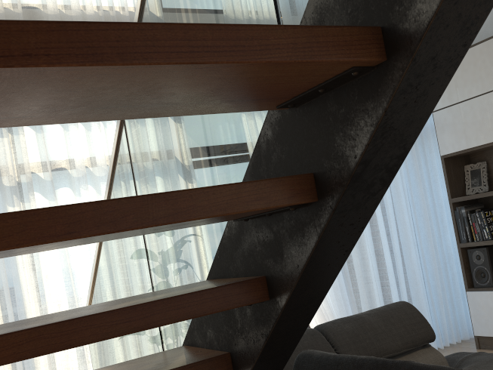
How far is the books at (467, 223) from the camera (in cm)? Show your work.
Endpoints: (468, 204), (468, 242)
True span ~ 32.3 cm
Span in the image = 242 - 204 = 38 px
Focal length ~ 670 px
Distance = focal length * true span / span in the image = 670 * 32.3 / 38 = 569.5 cm
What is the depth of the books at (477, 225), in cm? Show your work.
Endpoints: (473, 209), (479, 241)
True span ~ 27.5 cm
Span in the image = sqrt((479 - 473)**2 + (241 - 209)**2) = 33 px
Distance = focal length * true span / span in the image = 670 * 27.5 / 33 = 558.3 cm
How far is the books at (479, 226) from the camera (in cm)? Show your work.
Endpoints: (476, 211), (482, 241)
True span ~ 25.4 cm
Span in the image = sqrt((482 - 476)**2 + (241 - 211)**2) = 31 px
Distance = focal length * true span / span in the image = 670 * 25.4 / 31 = 549.0 cm
